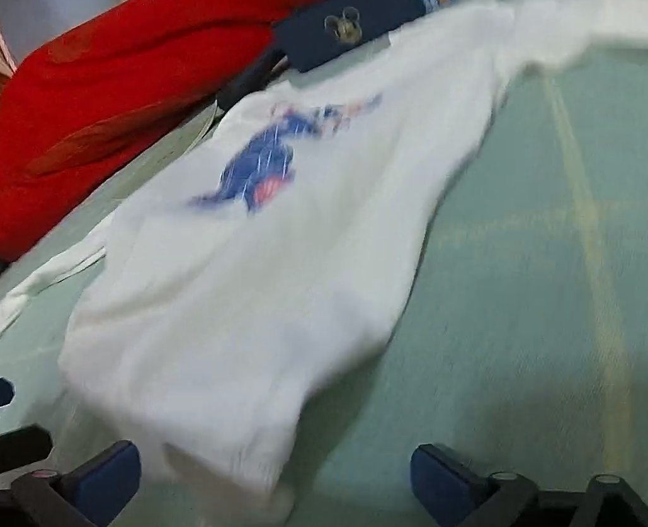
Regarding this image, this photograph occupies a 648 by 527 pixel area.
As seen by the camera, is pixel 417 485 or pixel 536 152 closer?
pixel 417 485

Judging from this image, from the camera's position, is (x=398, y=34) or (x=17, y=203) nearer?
(x=398, y=34)

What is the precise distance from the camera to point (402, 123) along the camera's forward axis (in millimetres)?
300

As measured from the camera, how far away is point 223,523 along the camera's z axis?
0.162 metres

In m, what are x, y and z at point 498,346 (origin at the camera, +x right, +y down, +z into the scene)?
(0.063, 0.028, 0.159)

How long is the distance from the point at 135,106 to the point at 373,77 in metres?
0.577

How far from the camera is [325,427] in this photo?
0.563 feet

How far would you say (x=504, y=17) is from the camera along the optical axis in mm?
349

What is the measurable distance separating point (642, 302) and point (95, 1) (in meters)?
2.863

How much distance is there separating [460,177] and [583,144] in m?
0.069

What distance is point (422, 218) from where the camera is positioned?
0.222m

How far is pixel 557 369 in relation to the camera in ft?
0.463

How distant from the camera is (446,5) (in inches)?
20.27

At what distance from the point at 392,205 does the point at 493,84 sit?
0.412 ft

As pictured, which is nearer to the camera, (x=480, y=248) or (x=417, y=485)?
(x=417, y=485)

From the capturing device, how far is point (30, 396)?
0.343 metres

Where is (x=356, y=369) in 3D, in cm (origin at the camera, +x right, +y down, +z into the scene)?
(1.3, 4.2, 18.3)

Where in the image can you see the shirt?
(268, 261)
